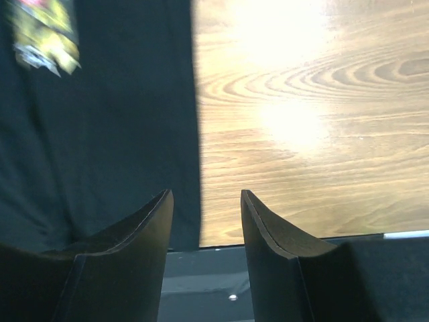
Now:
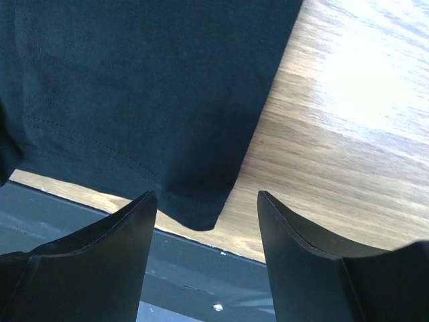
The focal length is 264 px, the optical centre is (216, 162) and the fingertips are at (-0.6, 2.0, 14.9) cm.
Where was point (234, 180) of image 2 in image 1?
[201, 194]
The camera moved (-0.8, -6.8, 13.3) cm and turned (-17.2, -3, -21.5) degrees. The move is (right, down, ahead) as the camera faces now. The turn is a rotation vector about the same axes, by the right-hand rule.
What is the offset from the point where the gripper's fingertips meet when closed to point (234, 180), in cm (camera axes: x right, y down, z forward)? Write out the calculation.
In image 1: (201, 194)
Lens distortion: small
Without the rotation = (201, 194) rotated by (17.2, 3, 21.5) degrees = (219, 111)
Disparity in y = 111 - 180 = -69 px
Pixels from centre = 111 - 162 = -51 px
Depth = (focal length * move down - pixels from centre * move ahead) / disparity = (264 * (-6.8) - (-51) * 13.3) / (-69) = (-1795.2 - (-678.3)) / (-69) = -1116.9 / (-69) = 16.2 cm
Right of the camera = (x - centre x) * depth / focal length = (234 - 216) * 16.2 / 264 = 1.1 cm
Down from the camera = (y - centre y) * depth / focal length = (180 - 162) * 16.2 / 264 = 1.1 cm
From the fingertips = (right, down, depth) - fingertips = (1.1, 1.1, 16.2) - (-0.6, 2.0, 14.9) = (1.7, -0.9, 1.3) cm
Is that point where the fingertips would close? maybe
